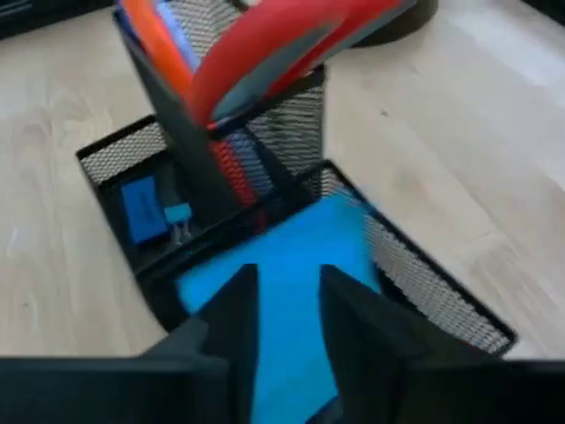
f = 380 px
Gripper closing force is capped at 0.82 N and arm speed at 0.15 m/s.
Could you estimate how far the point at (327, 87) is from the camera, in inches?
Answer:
About 11.4in.
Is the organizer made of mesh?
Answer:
Yes, black mesh.
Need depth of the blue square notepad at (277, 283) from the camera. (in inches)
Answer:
Approximately 6.3in.
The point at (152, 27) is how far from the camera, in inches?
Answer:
5.9in, roughly.
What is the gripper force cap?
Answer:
The gripper closing force is capped at 0.82 N.
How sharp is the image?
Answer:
Somewhat blurry and soft.
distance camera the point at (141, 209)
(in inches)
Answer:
8.9in from the camera.
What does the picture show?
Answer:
A black mesh desk organizer on a pale wooden surface holds blue items and a red-and-grey handled object, with dark gripper fingers in front.
